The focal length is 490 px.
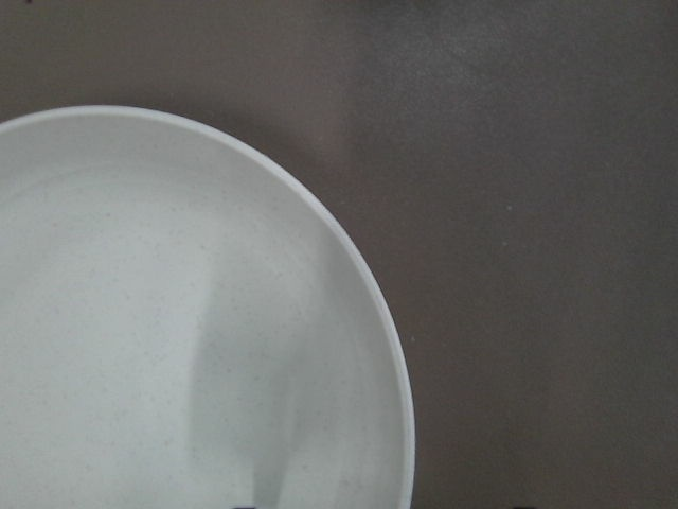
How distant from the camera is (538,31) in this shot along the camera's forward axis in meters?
0.167

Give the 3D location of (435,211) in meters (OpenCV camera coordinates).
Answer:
(0.033, -0.014, 0.167)

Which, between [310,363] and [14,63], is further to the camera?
[14,63]

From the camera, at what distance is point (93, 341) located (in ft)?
0.564

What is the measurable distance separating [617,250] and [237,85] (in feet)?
0.466

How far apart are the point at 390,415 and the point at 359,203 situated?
0.231 ft

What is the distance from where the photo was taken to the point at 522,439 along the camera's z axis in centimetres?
15.8

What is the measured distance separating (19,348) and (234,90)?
0.394 feet

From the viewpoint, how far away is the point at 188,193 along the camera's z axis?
166 mm

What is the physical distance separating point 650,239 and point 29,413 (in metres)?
0.219

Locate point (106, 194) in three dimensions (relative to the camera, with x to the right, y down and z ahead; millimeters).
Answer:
(-81, -20, 169)

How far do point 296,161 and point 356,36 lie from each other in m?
0.050

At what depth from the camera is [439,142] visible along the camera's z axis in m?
0.168

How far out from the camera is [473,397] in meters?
0.161

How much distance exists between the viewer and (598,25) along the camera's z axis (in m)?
0.165

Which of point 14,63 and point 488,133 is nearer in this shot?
point 488,133

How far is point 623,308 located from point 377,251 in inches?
3.19

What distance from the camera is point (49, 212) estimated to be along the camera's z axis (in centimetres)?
17.1

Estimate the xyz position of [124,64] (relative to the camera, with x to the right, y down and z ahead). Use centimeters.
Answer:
(-8.1, -7.1, 18.4)

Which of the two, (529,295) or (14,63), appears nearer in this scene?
(529,295)

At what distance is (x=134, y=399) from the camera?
16.9 centimetres
